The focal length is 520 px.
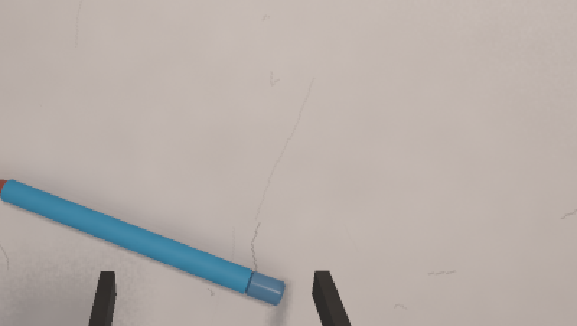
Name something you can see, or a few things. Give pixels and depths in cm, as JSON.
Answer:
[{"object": "pen", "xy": [139, 240], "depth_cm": 20.4}]

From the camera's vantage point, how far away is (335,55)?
7.34 inches

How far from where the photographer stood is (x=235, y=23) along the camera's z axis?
18.6cm

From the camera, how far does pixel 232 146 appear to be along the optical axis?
0.652 feet

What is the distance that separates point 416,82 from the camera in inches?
7.34

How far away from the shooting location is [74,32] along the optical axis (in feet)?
0.632

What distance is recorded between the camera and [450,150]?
0.192m

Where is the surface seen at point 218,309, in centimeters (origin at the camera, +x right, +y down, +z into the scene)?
(-3.0, 6.2, 21.9)

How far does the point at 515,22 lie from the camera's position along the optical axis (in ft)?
0.587

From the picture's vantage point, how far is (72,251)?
0.220 m
